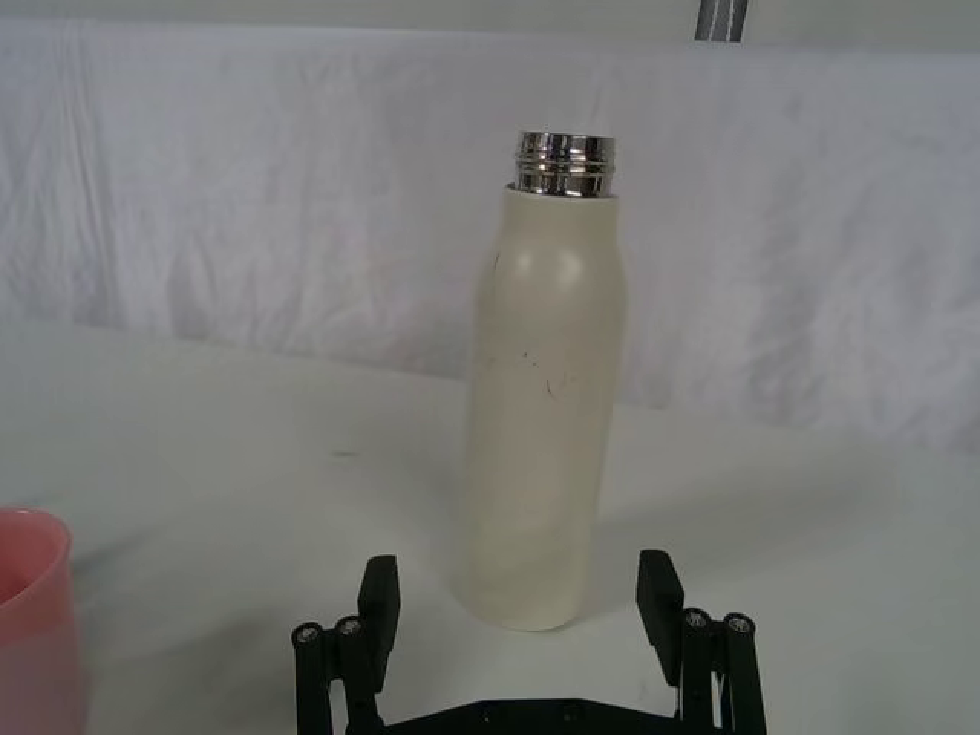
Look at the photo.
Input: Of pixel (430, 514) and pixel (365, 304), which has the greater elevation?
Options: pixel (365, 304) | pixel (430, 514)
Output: pixel (365, 304)
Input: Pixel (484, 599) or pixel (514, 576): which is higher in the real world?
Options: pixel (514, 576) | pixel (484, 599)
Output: pixel (514, 576)
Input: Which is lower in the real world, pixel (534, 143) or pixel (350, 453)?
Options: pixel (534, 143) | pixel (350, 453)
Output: pixel (350, 453)
